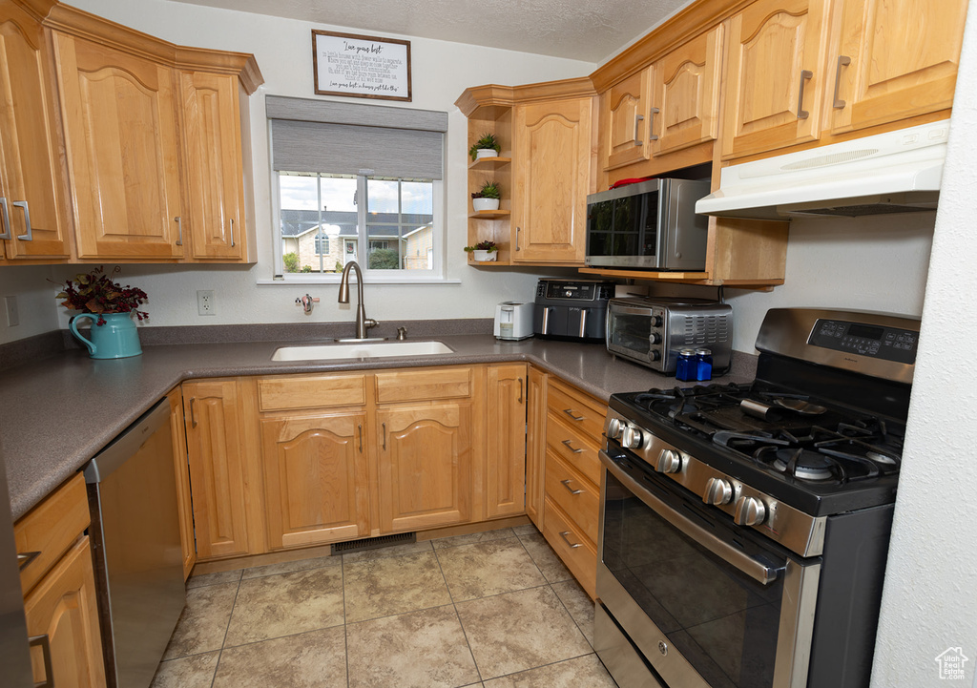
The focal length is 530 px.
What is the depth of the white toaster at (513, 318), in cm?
269.3
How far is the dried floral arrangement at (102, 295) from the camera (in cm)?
220.3
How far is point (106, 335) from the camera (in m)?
2.227
